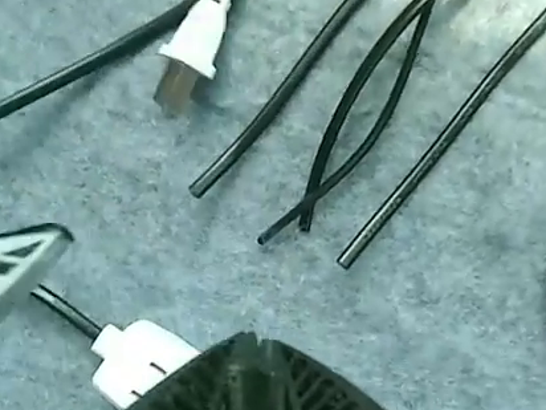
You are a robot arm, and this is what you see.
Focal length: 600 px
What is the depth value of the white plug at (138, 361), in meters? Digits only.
0.213

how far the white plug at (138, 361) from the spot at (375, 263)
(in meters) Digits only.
0.093

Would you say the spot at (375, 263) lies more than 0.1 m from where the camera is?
yes

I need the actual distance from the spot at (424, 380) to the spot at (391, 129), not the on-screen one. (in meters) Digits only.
0.094

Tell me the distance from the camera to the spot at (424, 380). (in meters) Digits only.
0.219

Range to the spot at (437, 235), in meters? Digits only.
0.215

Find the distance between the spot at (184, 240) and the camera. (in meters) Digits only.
0.227

